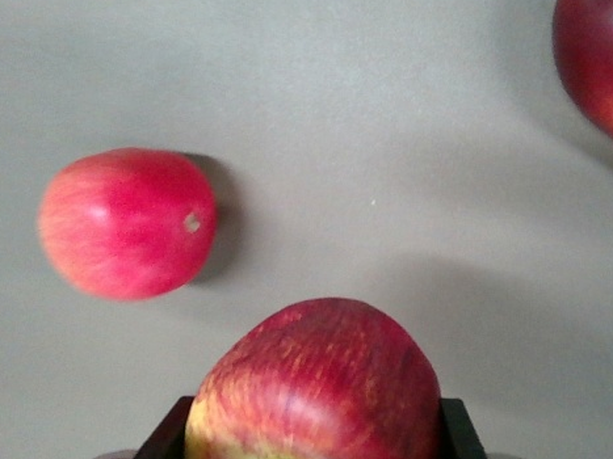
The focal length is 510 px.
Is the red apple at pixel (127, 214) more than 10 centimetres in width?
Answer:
No.
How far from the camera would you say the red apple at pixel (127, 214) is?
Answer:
21.5 centimetres.
